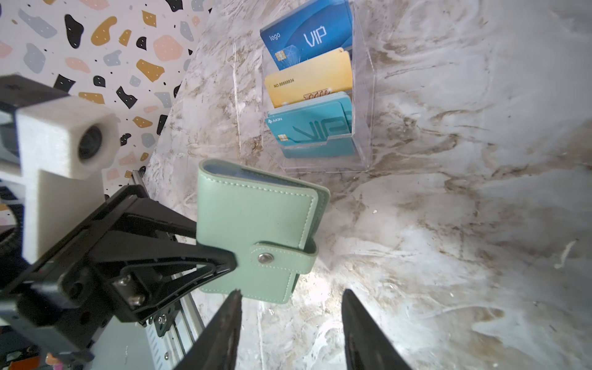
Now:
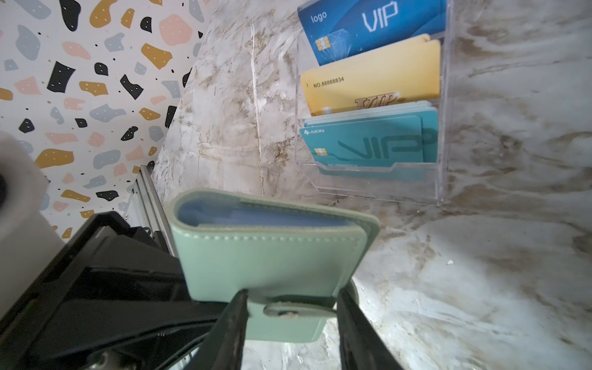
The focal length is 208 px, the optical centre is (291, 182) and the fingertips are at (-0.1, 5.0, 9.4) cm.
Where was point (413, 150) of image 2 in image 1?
[342, 128]
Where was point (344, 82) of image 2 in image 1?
[294, 82]
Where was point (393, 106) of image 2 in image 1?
[324, 96]
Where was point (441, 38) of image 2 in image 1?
[350, 50]
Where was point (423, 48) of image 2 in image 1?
[339, 56]
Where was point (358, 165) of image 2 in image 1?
[307, 143]
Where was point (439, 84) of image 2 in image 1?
[352, 80]
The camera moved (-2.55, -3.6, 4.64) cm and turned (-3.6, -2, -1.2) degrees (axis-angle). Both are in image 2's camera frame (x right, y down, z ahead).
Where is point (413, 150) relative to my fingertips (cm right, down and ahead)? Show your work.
Match in image 1: (342, 128)
Lens distortion: small
Corrected for the turn = (342, 128) rotated by (3.6, 2, 1.2) degrees = (352, 114)
Disparity in x = 352 - 413 = -61 px
Pixels from centre = 352 - 291 = 61 px
Depth = (focal length × move right - pixels from centre × move ahead) / disparity = (208 × (-2.55) - 61 × 4.64) / (-61) = (-530.4 - 283.04) / (-61) = -813.44 / (-61) = 13.3 cm
Right of the camera = (x - centre x) × depth / focal length = (413 - 291) × 13.3 / 208 = 7.8 cm
Down from the camera = (y - centre y) × depth / focal length = (150 - 182) × 13.3 / 208 = -2.0 cm
Offset = (right, down, depth) - fingertips = (7.8, -2.0, 13.3) - (-0.1, 5.0, 9.4) = (7.9, -7.0, 3.9) cm
If I closed now, would that point be between the fingertips? no
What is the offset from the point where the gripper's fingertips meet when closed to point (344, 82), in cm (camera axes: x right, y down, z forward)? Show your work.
Match in image 1: (294, 82)
Lens distortion: small
Corrected for the turn = (294, 82) rotated by (3.6, 2, 1.2) degrees = (304, 65)
Disparity in x = 304 - 344 = -40 px
Pixels from centre = 304 - 291 = 13 px
Depth = (focal length × move right - pixels from centre × move ahead) / disparity = (208 × (-2.55) - 13 × 4.64) / (-40) = (-530.4 - 60.32) / (-40) = -590.72 / (-40) = 14.8 cm
Right of the camera ≈ 3.8 cm
Down from the camera ≈ -6.7 cm
Offset = (right, down, depth) - fingertips = (3.8, -6.7, 14.8) - (-0.1, 5.0, 9.4) = (3.9, -11.7, 5.4) cm
If I closed now, would that point be between the fingertips? no
